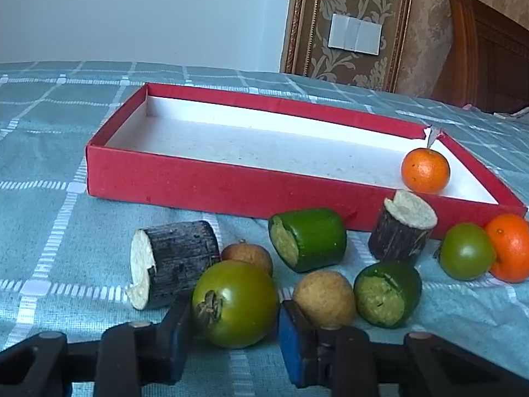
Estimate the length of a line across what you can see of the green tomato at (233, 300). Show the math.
True span ≈ 3.3 cm
Opposite edges: (219, 262), (250, 346)
Span in pixels = √((250 − 219)² + (346 − 262)²) = 90 px
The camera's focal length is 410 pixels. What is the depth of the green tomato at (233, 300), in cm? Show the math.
Depth = focal length × true span / span in pixels = 410 × 3.3 / 90 = 15.0 cm
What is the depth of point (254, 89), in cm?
56.7
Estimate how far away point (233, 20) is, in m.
0.92
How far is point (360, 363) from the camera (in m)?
0.08
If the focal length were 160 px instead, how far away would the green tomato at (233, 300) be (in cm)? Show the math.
Depth = focal length × true span / span in pixels = 160 × 3.3 / 90 = 5.9 cm
